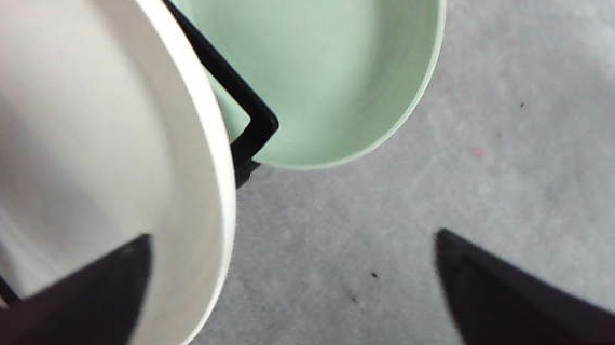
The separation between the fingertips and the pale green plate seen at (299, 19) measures 19.5 centimetres.
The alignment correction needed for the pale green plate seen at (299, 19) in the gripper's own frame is 0.1 centimetres right and 4.1 centimetres up.
